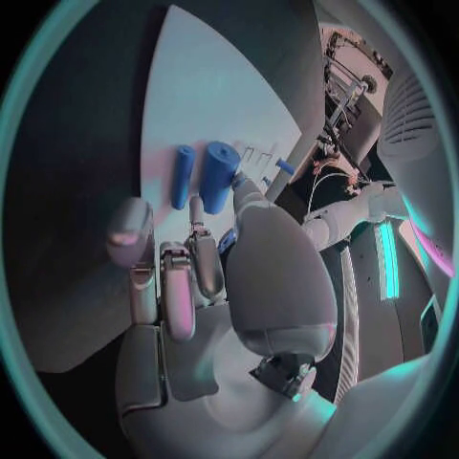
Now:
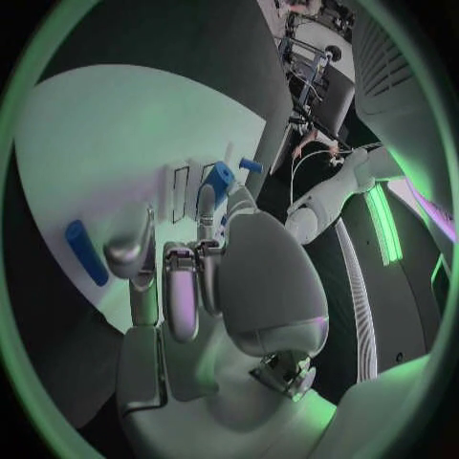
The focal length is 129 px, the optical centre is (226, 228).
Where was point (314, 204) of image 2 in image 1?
[328, 218]
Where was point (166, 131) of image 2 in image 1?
[247, 116]
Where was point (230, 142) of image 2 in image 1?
[276, 142]
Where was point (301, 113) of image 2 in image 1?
[329, 133]
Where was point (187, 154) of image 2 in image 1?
[251, 139]
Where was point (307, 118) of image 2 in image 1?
[334, 140]
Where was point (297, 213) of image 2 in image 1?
[313, 222]
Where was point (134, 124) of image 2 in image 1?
[233, 100]
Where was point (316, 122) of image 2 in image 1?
[342, 147]
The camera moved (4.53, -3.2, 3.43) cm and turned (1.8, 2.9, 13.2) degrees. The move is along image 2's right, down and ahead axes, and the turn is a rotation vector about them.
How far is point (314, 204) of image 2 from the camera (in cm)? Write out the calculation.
Match in image 1: (328, 218)
Lens distortion: too large to triangulate
Estimated depth ≈ 32.2 cm
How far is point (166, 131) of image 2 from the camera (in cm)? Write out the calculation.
Match in image 1: (247, 116)
Lens distortion: too large to triangulate
Estimated depth ≈ 9.3 cm
